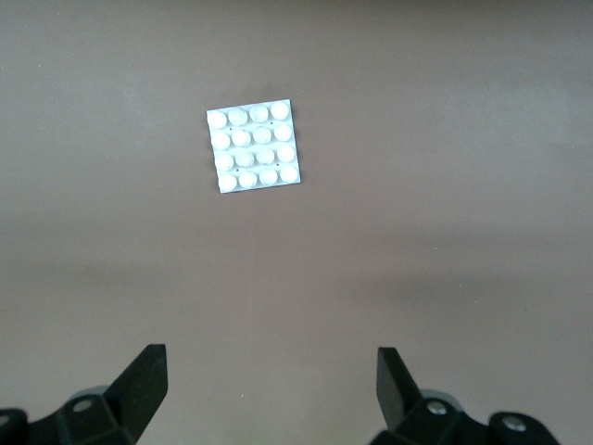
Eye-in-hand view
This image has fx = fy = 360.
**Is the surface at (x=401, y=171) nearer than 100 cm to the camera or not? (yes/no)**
yes

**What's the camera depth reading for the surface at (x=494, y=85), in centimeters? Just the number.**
54.4

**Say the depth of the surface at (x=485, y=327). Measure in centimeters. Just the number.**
61.5

